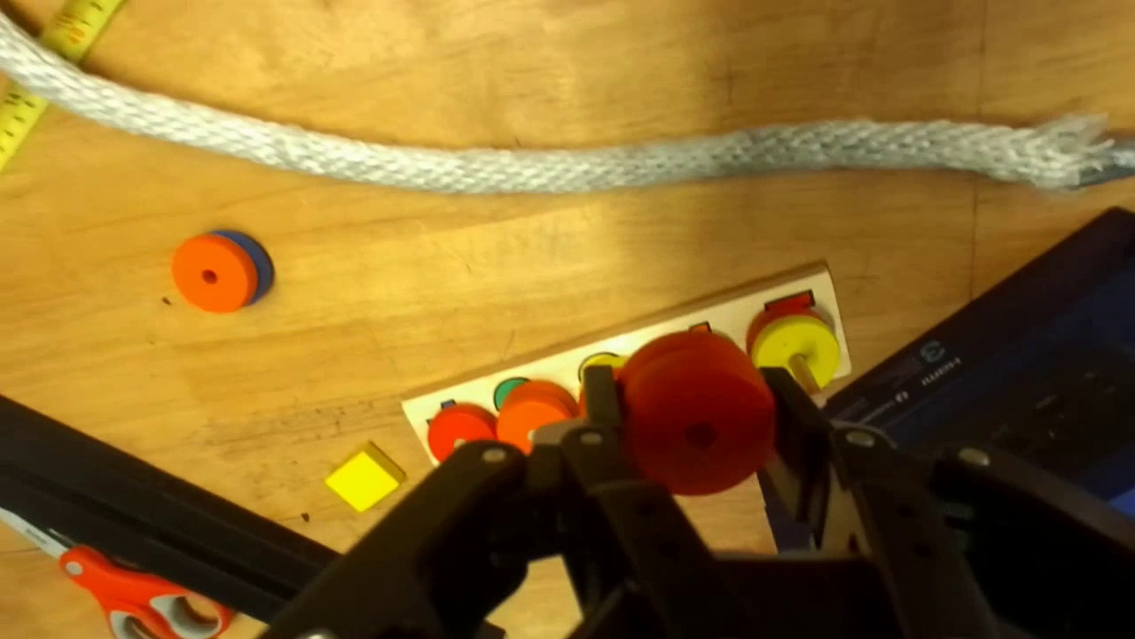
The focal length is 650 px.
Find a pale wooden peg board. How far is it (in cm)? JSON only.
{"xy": [731, 307], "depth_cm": 30.6}
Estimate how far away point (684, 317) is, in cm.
31.0
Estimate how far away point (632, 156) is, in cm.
27.0
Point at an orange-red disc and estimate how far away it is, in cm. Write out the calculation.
Pixel: (215, 269)
Endpoints: (183, 243), (244, 304)
Size in the image = sqrt((244 - 183)**2 + (304 - 243)**2) = 86 px
Real size ~ 3.7 cm
Depth = focal length * real size / size in the image = 650 * 3.7 / 86 = 28.0 cm
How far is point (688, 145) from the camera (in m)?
0.27
